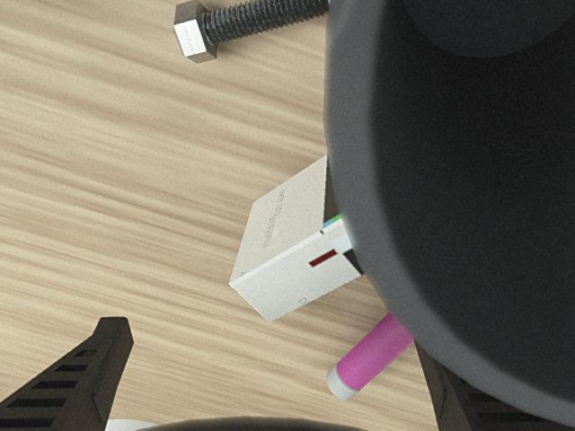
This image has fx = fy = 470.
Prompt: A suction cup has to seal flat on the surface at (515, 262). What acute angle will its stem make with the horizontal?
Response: 7°

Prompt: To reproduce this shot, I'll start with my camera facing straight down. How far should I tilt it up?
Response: 33°

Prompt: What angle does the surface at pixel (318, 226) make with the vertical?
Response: 1°

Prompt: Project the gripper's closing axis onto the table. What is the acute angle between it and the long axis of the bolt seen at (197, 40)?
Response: 13°

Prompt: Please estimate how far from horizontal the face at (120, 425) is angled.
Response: 90°

